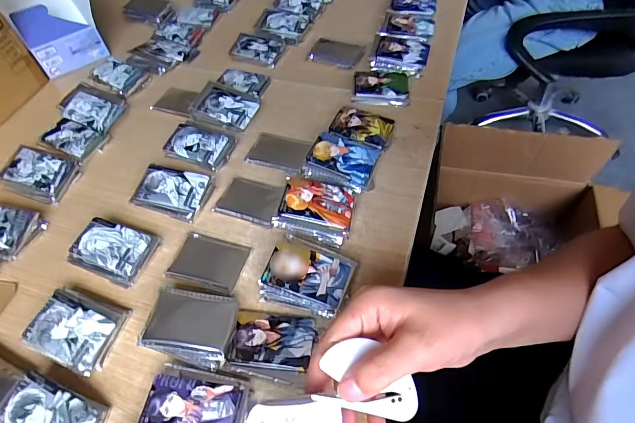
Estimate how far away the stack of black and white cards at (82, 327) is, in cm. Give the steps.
Endpoints: (41, 309), (112, 346)
True span ≈ 8.6 cm
Apparent span = √((112 − 41)² + (346 − 309)²) = 80 px
Focal length ≈ 400 px
Depth = focal length × true span / apparent span = 400 × 8.6 / 80 = 43.0 cm
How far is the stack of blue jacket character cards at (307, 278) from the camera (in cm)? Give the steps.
Endpoints: (265, 266), (347, 290)
True span ≈ 9.3 cm
Apparent span = √((347 − 265)² + (290 − 266)²) = 85 px
Depth = focal length × true span / apparent span = 400 × 9.3 / 85 = 43.8 cm
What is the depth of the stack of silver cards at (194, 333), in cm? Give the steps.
Endpoints: (151, 312), (232, 337)
True span ≈ 8.8 cm
Apparent span = √((232 − 151)² + (337 − 312)²) = 85 px
Depth = focal length × true span / apparent span = 400 × 8.8 / 85 = 41.4 cm
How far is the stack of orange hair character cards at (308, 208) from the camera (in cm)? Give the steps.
Endpoints: (281, 198), (351, 222)
True span ≈ 9.0 cm
Apparent span = √((351 − 281)² + (222 − 198)²) = 74 px
Depth = focal length × true span / apparent span = 400 × 9.0 / 74 = 48.6 cm
